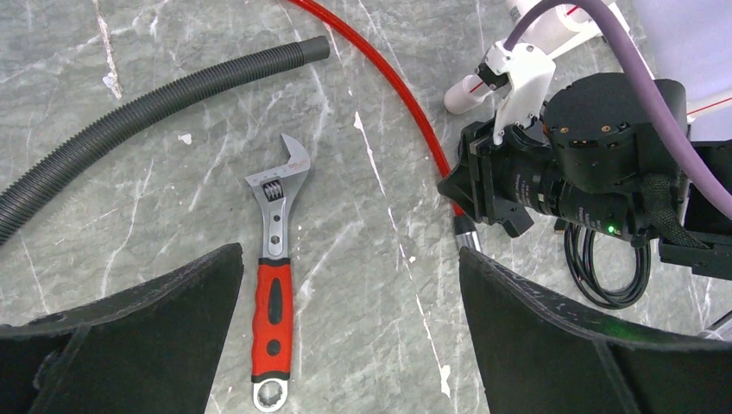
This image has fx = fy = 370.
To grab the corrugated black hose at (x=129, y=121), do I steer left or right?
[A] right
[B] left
B
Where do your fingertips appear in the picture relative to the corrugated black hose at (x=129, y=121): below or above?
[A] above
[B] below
B
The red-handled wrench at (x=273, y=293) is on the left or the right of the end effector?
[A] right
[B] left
B
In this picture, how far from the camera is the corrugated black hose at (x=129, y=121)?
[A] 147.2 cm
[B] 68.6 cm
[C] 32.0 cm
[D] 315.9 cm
C
